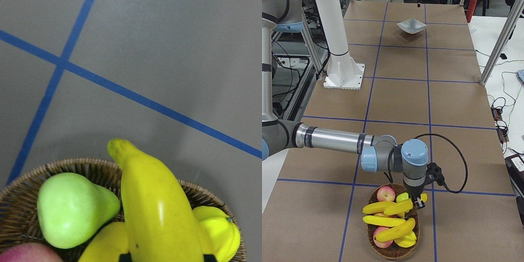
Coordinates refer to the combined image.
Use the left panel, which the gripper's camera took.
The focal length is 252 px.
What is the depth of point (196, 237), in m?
0.134
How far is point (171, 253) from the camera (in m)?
0.122
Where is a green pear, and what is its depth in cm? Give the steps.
Location: (74, 210)
Opposite edges: (47, 179), (94, 233)
Span in the image = sqrt((94 - 47)^2 + (233 - 179)^2) = 72 px
Real span ≈ 7.0 cm
Distance = focal length * real span / span in the image = 252 * 7.0 / 72 = 24.5 cm
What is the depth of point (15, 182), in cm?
25.3
